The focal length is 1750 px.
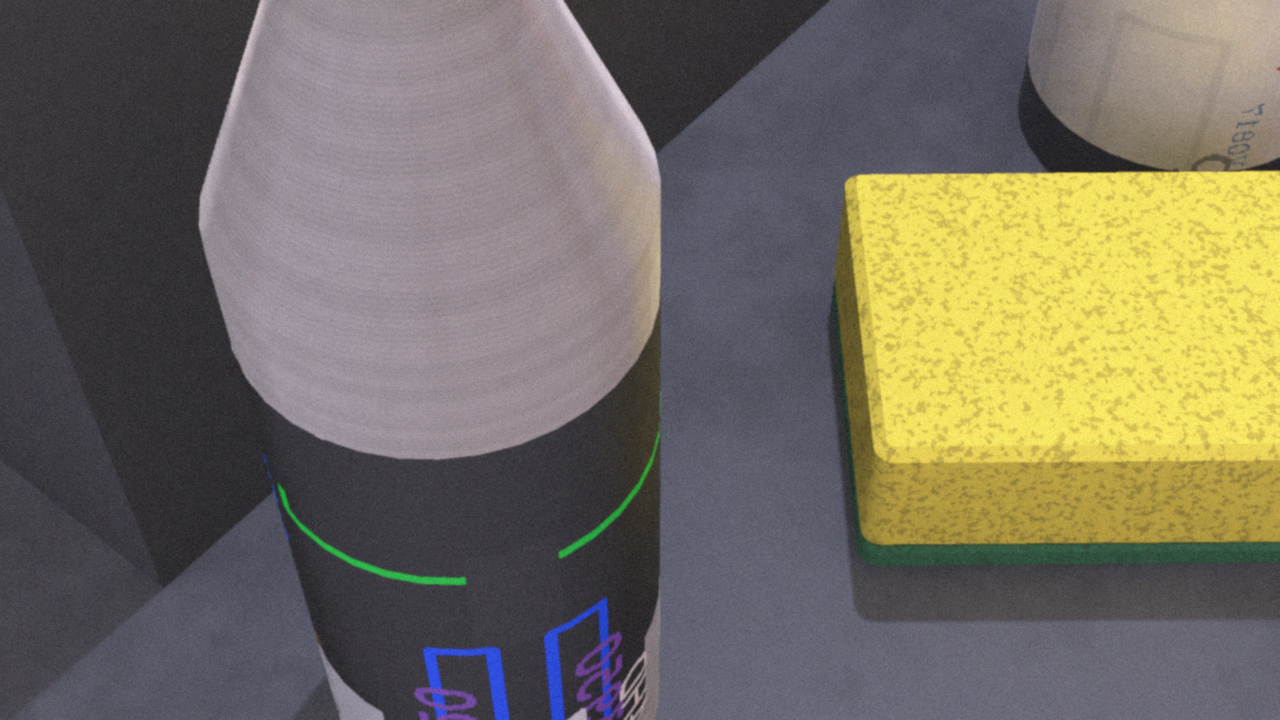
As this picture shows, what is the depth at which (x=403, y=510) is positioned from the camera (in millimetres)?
217

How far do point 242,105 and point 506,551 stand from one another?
0.067 metres

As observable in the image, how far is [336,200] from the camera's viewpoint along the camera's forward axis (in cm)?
18.7

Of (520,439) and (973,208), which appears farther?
(973,208)

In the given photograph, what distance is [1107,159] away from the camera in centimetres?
37.3

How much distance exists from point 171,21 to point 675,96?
0.155 m

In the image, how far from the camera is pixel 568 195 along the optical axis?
0.635 feet

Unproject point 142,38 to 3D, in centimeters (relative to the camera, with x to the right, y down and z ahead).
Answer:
(-7.1, -4.6, 24.9)

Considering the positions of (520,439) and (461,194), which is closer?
(461,194)

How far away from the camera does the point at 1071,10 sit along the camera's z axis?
0.359 m

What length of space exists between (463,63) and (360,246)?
0.077 ft

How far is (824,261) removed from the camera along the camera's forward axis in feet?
1.221

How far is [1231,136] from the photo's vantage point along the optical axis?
1.178 ft

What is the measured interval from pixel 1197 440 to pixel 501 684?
12.8cm

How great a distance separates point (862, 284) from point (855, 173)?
2.86 inches

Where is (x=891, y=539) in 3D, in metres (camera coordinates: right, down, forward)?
(0.045, 0.032, 0.315)

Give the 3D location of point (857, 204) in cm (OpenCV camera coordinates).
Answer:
(4.2, -3.0, 33.4)

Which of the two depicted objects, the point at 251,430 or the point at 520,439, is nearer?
the point at 520,439

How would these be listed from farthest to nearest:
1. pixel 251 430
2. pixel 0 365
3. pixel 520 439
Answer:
pixel 251 430 → pixel 0 365 → pixel 520 439

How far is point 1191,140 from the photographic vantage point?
360mm

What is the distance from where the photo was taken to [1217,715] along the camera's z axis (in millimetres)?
303

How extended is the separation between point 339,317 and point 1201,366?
0.175 meters

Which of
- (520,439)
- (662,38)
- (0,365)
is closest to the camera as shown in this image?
(520,439)
